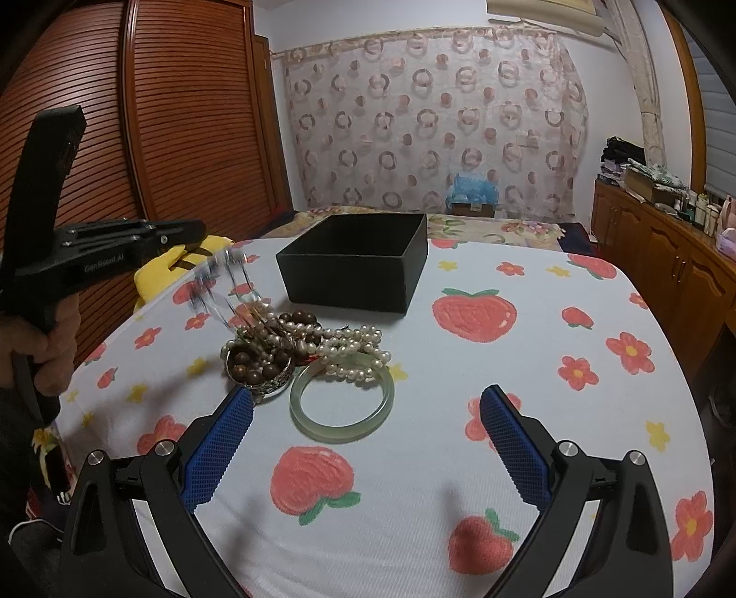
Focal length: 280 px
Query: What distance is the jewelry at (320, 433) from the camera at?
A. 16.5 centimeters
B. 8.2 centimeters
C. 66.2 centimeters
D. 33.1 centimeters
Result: A. 16.5 centimeters
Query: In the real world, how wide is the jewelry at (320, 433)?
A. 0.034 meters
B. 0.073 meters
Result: B. 0.073 meters
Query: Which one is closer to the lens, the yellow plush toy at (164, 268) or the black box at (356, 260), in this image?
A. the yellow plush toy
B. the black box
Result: B. the black box
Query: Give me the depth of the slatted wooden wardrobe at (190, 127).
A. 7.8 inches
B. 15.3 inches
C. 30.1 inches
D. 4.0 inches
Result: C. 30.1 inches
